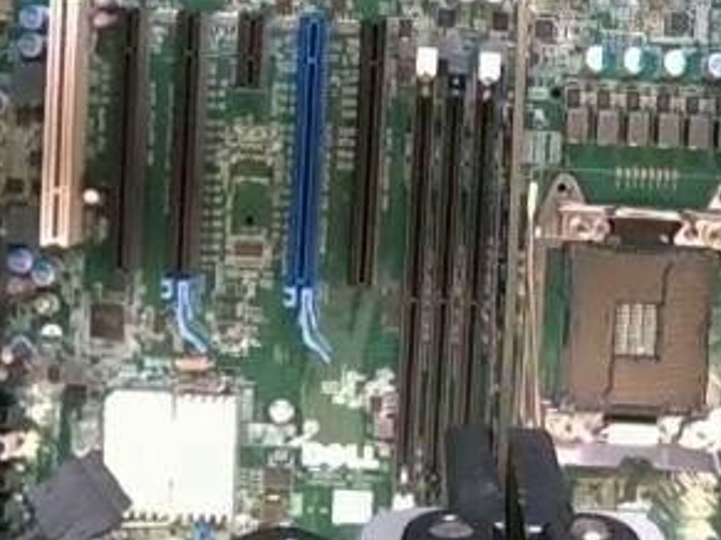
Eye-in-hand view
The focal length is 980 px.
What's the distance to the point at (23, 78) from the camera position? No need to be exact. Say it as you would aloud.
Thirty-three centimetres.

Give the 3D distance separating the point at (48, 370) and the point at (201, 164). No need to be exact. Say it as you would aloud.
Nine centimetres.

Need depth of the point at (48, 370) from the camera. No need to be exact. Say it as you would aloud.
Thirty-four centimetres.

